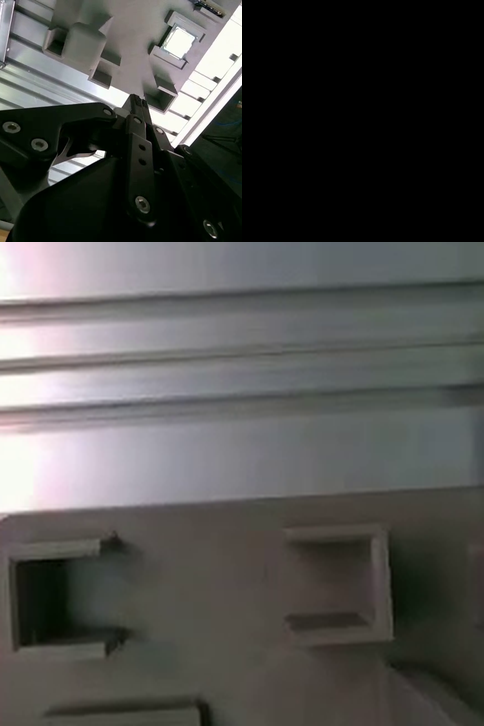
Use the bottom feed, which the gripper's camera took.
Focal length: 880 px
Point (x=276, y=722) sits 12.7 inches from the camera.
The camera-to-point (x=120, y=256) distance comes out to 13.1 inches.
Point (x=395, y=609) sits 12.8 inches from the camera.
